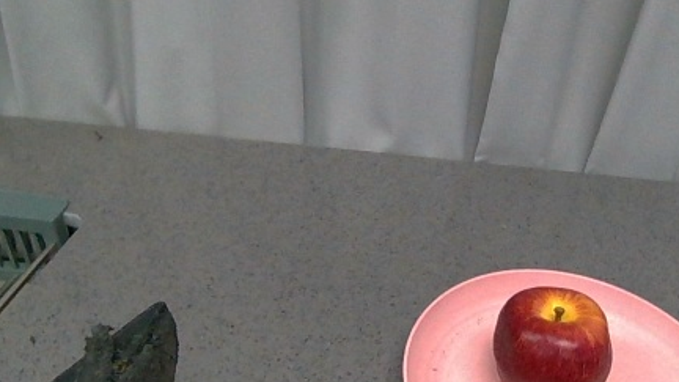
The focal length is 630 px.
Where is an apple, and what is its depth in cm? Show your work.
Location: (552, 348)
Edges: (494, 351), (612, 351)
Size in pixels = 612 - 494 = 118 px
Real size ≈ 7.4 cm
Depth = focal length · real size / size in pixels = 630 · 7.4 / 118 = 39.5 cm
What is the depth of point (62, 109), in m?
0.780
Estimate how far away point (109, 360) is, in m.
0.082
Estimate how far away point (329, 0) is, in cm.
67.5
